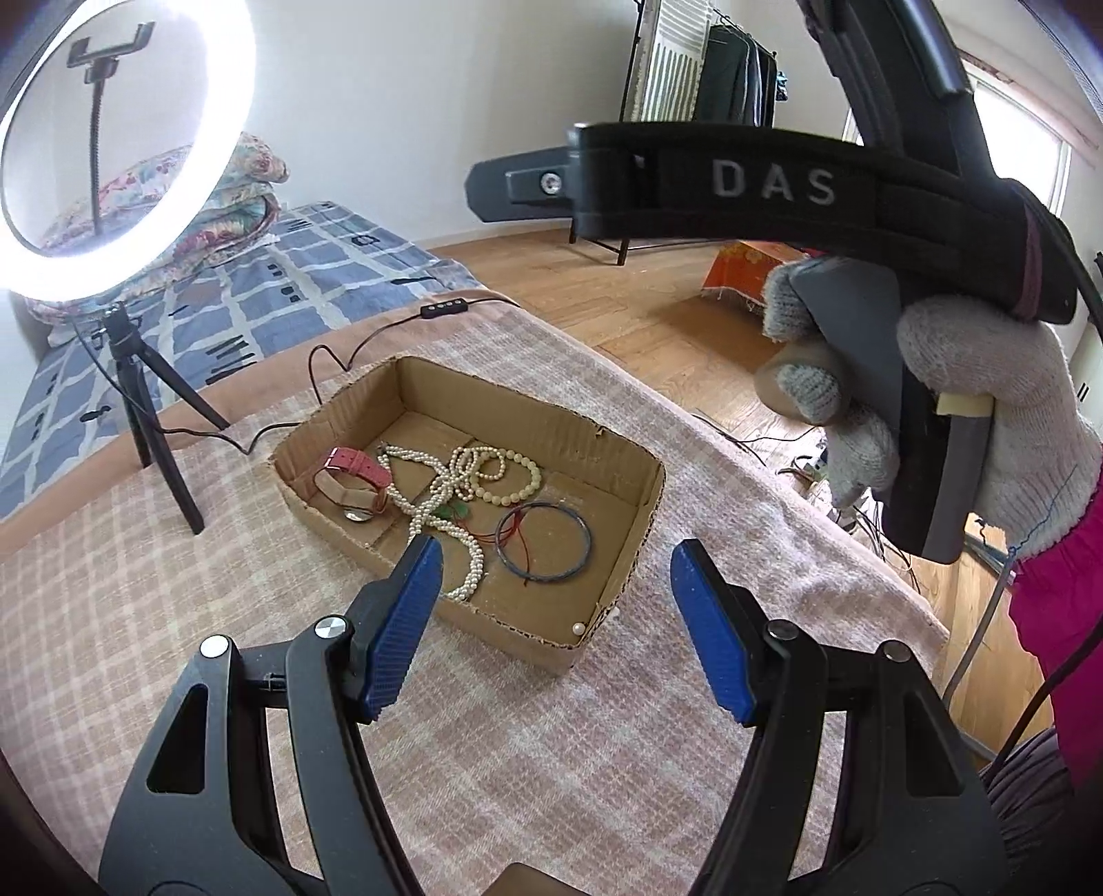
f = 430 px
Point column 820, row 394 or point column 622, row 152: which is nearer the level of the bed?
point column 820, row 394
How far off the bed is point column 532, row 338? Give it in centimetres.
0.0 cm
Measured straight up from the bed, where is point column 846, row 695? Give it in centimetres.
20.3 cm
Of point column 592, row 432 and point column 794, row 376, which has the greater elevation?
point column 794, row 376
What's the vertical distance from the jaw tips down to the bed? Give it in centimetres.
15.9 cm
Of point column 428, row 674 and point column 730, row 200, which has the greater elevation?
point column 730, row 200
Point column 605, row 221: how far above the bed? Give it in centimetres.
25.8 cm
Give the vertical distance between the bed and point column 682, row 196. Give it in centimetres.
26.4 cm
